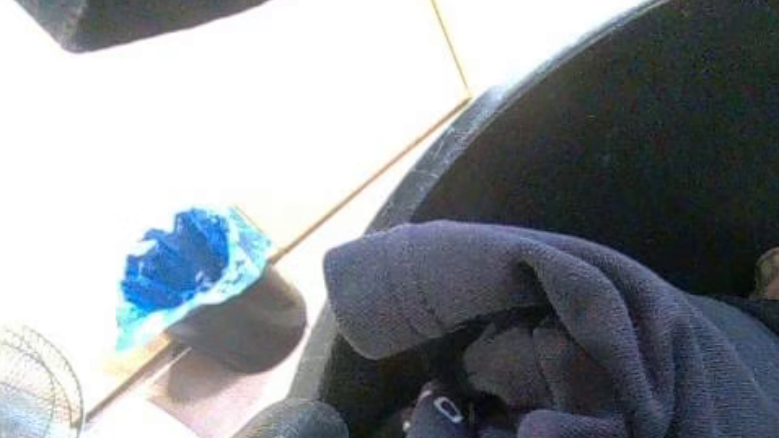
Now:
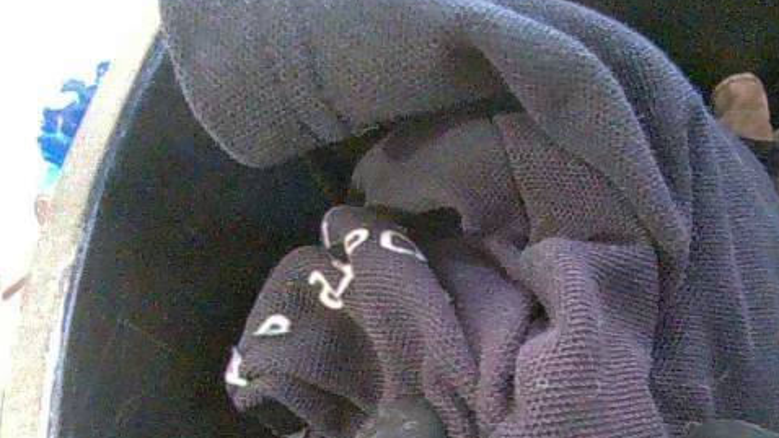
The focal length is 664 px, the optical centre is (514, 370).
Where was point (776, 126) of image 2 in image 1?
out of view
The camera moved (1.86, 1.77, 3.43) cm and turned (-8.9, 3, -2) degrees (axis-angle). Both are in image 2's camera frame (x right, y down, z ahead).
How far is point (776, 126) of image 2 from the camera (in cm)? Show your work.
In image 1: out of view, so can't triangulate
Depth ≈ 25.6 cm
